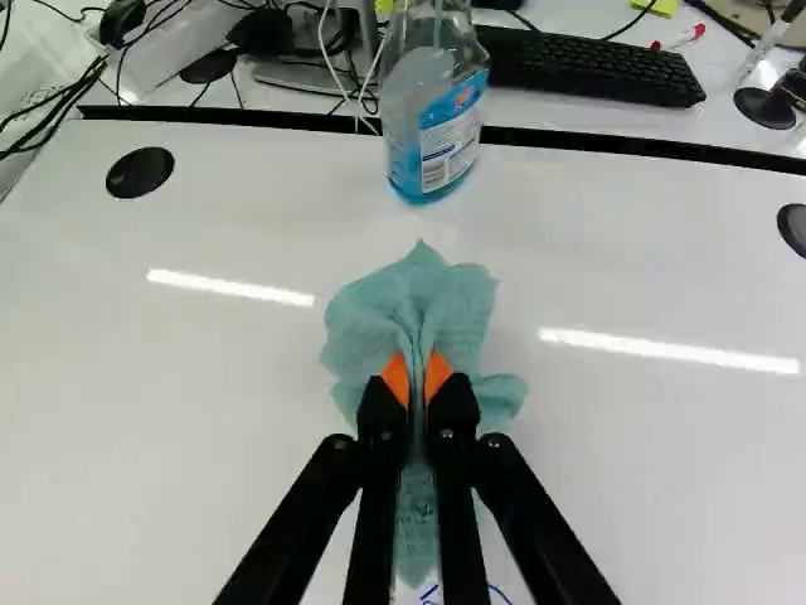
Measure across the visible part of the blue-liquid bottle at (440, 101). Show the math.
Actual size ≈ 9.0 cm
Endpoints: (380, 99), (479, 103)
Size in pixels = √((479 - 380)² + (103 - 99)²) = 99 px
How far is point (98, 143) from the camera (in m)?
0.41
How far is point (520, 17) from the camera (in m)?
0.49
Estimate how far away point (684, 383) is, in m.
0.27
